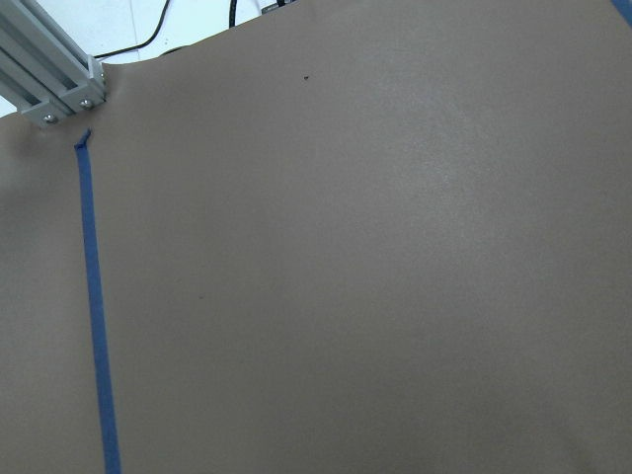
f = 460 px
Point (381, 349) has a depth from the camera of 25.9 centimetres.
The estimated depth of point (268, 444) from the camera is 25.4 centimetres.
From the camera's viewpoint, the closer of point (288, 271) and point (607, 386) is point (607, 386).
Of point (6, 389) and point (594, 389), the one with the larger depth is point (6, 389).
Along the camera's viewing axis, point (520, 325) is 24.8 centimetres out.
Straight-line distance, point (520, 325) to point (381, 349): 7.6 centimetres.
